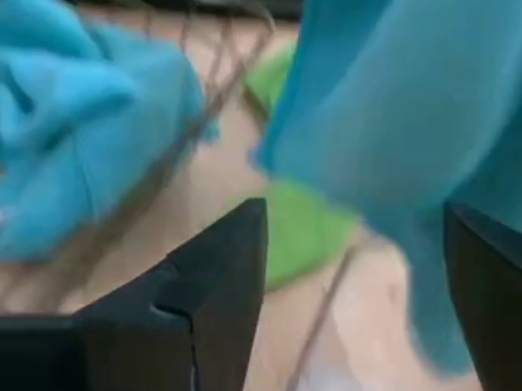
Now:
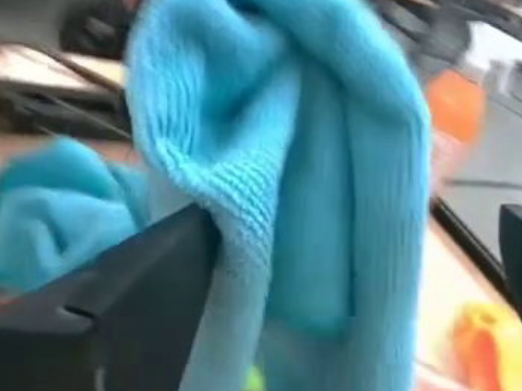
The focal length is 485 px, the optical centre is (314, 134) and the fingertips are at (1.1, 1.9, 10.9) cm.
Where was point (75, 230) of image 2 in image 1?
[37, 93]
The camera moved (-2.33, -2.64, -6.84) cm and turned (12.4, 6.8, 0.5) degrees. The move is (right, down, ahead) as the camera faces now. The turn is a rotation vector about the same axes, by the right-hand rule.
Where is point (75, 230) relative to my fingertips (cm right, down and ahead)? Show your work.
In image 1: (37, 93)
Lens distortion: small
Corrected for the turn = (37, 93) rotated by (-12.4, -6.8, -0.5) degrees = (-47, 202)
Parallax in x = -47 - 75 = -122 px
Pixels from centre = -47 - 314 = -361 px
Depth = (focal length * move right - pixels from centre * move ahead) / parallax = (485 * (-2.33) - (-361) * (-6.84)) / (-122) = (-1130.05 - 2469.24) / (-122) = -3599.29 / (-122) = 29.5 cm
Right of the camera ~ -14.7 cm
Down from the camera ~ 5.9 cm
From the fingertips = (right, down, depth) - fingertips = (-14.7, 5.9, 29.5) - (1.1, 1.9, 10.9) = (-15.8, 4.0, 18.6) cm
Between the fingers? no
